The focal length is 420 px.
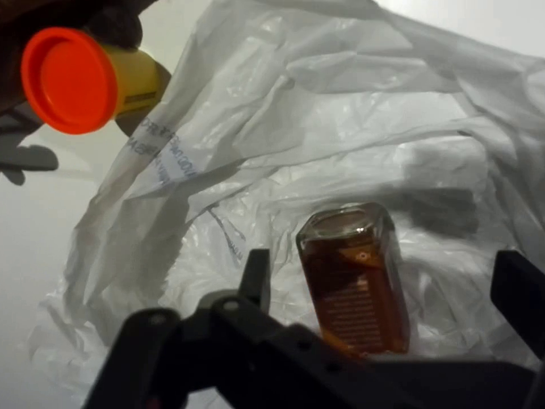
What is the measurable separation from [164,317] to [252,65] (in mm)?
139

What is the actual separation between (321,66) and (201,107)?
0.205ft

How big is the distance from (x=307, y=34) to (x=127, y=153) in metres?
0.11

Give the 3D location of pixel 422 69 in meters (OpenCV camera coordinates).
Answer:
(0.070, -0.063, 0.189)

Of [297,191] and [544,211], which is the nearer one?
[544,211]

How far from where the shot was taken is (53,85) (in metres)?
0.22

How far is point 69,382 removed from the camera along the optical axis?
0.772ft

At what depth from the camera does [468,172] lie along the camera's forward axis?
211 millimetres

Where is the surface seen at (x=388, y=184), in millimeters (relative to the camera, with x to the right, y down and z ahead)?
(64, -11, 226)

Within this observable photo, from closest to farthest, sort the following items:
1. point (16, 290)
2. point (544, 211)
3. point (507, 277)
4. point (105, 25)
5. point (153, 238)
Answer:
point (507, 277), point (544, 211), point (105, 25), point (153, 238), point (16, 290)

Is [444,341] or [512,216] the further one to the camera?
[444,341]

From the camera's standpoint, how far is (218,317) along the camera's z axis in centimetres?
11.1

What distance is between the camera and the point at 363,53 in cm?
19.4

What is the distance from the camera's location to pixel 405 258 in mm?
238

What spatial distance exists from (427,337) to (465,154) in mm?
113

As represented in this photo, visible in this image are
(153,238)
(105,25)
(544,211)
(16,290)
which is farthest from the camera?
(16,290)

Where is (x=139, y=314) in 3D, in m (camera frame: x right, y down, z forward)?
(-0.034, 0.029, 0.111)

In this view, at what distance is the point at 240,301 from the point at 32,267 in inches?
11.82

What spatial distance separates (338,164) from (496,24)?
102 millimetres

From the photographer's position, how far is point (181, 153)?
218 millimetres

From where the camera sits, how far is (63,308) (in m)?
0.23

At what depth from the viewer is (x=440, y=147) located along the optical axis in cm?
21.2
